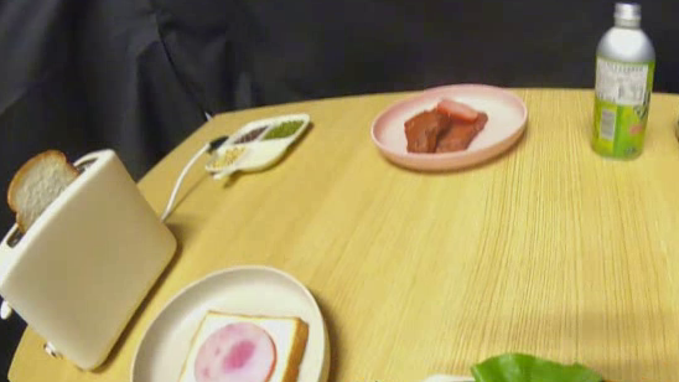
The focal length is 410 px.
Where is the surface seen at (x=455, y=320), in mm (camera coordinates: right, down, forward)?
(79, 107, 269)

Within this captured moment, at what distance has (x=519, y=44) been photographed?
1.960 ft

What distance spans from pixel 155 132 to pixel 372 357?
1.099 meters

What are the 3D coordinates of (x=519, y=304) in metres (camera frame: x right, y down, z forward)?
(0.125, 0.094, 0.259)

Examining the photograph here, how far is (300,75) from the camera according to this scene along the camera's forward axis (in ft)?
3.111

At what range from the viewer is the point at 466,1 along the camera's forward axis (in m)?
0.599

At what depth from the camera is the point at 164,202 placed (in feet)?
2.075

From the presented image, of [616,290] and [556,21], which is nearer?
[616,290]

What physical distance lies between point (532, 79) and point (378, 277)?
1.696 feet

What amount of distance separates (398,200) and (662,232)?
260 millimetres

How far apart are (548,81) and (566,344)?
56.2 cm

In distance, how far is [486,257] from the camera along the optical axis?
12.18 inches

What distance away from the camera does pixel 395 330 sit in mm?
281

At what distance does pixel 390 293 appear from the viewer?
0.314 metres

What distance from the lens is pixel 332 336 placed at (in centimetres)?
29.7

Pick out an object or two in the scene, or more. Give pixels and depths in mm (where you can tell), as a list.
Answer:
- cream toaster (86,273)
- pink ham round (239,367): 263 mm
- upright bread slice (41,184)
- green-labelled bottle (622,83): 291 mm
- light wooden bench (556,261): 279 mm
- round cream plate (177,341): 331 mm

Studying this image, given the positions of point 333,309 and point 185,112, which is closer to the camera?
point 333,309

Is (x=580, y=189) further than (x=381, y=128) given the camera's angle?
No
